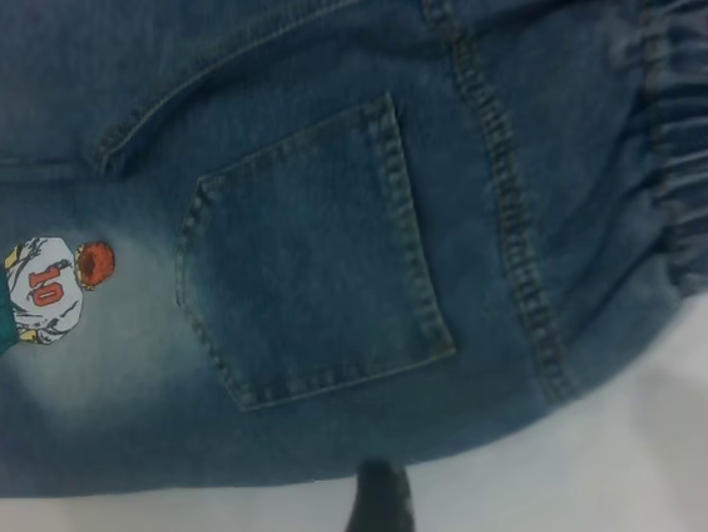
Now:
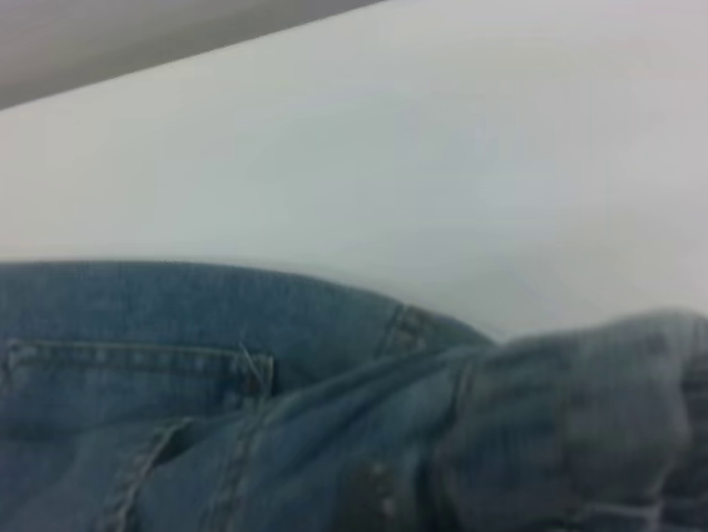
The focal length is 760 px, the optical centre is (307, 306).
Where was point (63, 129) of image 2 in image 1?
out of view
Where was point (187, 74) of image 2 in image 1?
out of view
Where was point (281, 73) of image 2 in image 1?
out of view
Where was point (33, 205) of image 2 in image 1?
out of view
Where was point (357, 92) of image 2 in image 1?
out of view
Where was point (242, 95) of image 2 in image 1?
out of view
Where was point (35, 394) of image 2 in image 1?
out of view
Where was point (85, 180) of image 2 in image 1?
out of view
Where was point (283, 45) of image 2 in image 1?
out of view
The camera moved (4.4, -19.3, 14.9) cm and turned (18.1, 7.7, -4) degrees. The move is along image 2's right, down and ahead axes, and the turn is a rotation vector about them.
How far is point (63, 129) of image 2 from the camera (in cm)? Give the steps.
Match in image 1: out of view, so can't triangulate
Estimated depth ≈ 30.0 cm
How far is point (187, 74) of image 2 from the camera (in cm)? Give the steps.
Match in image 1: out of view, so can't triangulate
Estimated depth ≈ 28.7 cm
